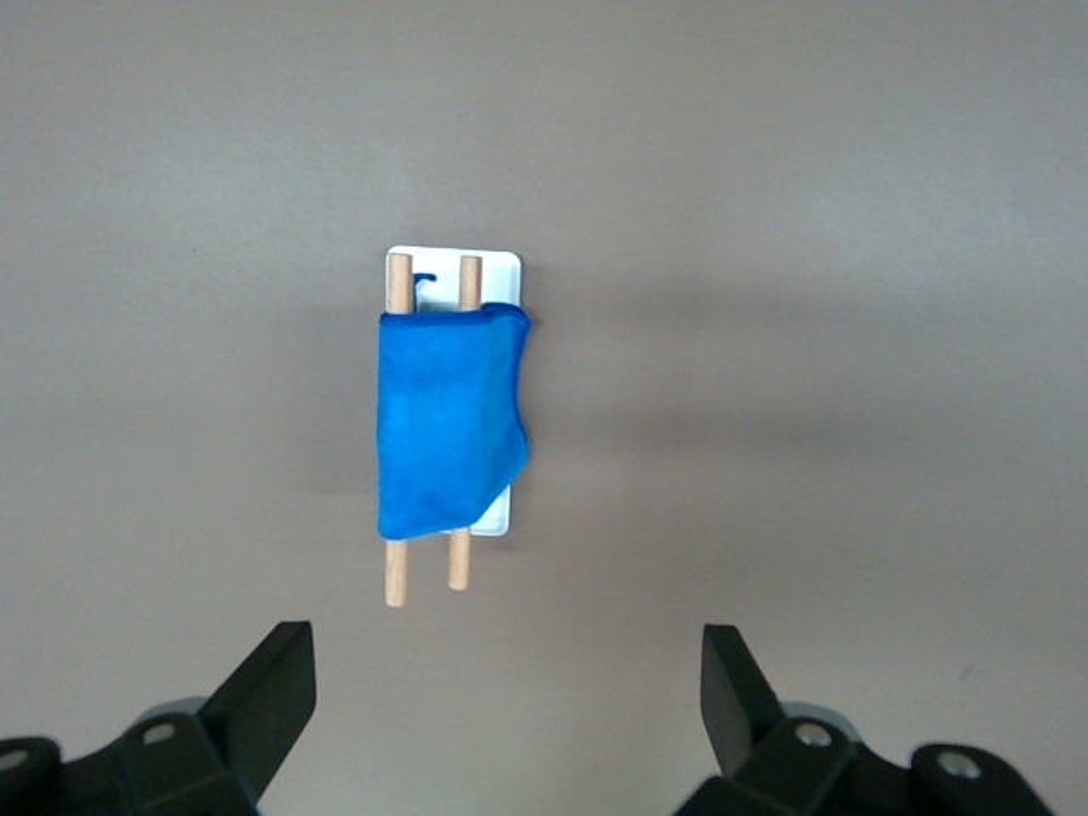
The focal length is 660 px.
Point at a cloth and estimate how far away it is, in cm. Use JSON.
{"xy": [451, 432], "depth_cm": 43.9}
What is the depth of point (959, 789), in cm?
9.0
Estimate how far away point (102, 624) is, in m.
0.60
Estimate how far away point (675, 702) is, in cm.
62.8
